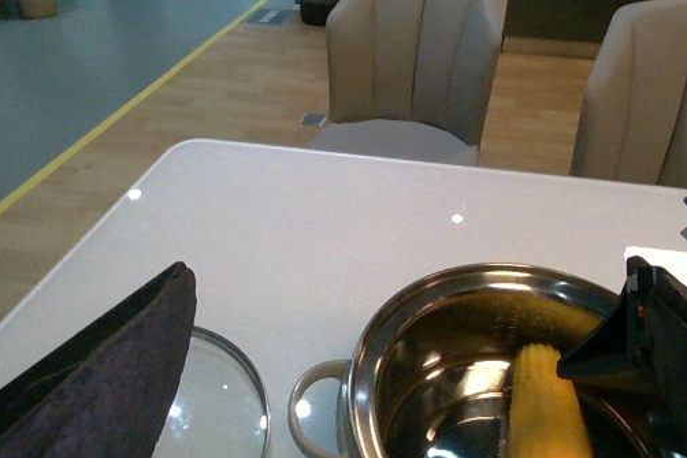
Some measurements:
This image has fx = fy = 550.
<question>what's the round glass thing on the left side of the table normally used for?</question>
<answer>it's a lid, normally used to cover a pot while cooking.</answer>
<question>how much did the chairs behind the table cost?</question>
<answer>i can't tell their price from the photo.</answer>
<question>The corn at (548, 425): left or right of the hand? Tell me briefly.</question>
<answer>Confirmed: right.</answer>
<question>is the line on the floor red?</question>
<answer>no, it's yellow</answer>
